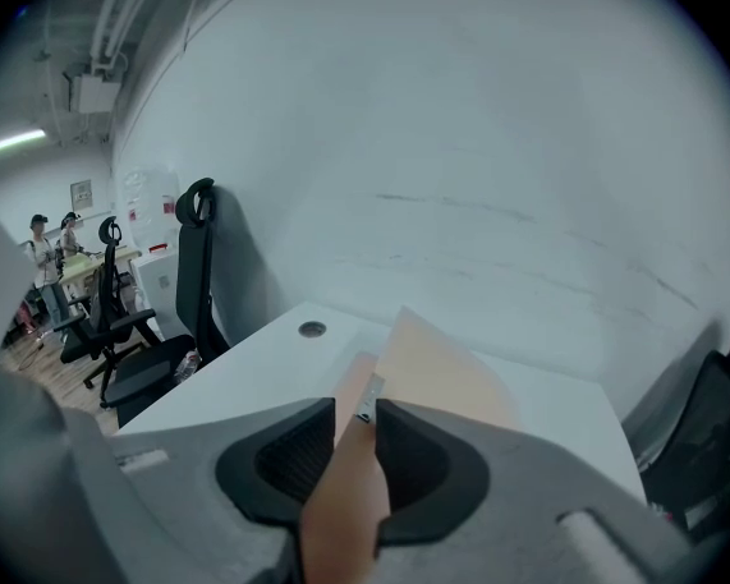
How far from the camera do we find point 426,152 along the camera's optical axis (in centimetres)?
32.6

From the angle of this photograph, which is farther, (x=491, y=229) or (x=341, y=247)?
(x=341, y=247)

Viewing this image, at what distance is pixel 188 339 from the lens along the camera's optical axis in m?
0.713

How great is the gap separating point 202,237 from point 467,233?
0.695m

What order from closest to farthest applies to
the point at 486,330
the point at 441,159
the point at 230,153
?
the point at 441,159 → the point at 486,330 → the point at 230,153

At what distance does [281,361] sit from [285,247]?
336mm

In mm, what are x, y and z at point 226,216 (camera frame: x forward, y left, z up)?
(600, 509, 286)

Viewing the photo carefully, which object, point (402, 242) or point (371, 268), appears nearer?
point (402, 242)

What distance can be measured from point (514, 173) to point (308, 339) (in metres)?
0.540

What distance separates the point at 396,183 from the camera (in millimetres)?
371

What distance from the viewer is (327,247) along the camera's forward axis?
48.8 cm

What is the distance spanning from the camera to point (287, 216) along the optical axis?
50.0 centimetres

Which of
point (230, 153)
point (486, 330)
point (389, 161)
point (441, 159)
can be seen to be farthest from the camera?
point (230, 153)

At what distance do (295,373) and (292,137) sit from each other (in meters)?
0.563

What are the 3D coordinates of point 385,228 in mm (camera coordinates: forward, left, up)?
(416, -45, 141)

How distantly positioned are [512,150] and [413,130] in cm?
19.0

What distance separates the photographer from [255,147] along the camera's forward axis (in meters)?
0.453

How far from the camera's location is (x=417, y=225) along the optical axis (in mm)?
388

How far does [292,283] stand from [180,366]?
0.613 m

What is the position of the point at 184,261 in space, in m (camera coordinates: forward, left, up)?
(0.550, 0.663, 0.120)

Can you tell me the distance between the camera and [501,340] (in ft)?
1.301

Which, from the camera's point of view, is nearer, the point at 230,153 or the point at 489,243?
the point at 489,243

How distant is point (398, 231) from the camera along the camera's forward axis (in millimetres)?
409
